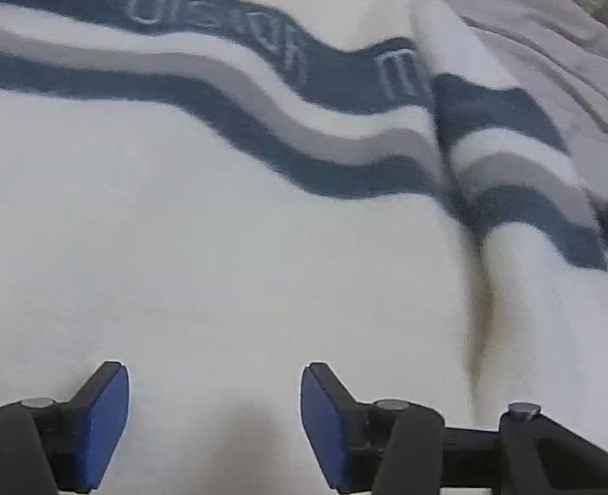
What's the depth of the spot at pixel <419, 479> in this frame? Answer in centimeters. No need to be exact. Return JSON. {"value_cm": 8}
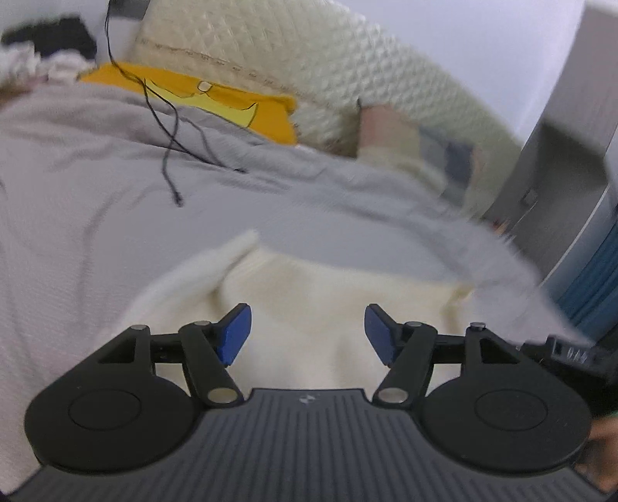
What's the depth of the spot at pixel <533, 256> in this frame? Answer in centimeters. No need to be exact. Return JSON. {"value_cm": 144}
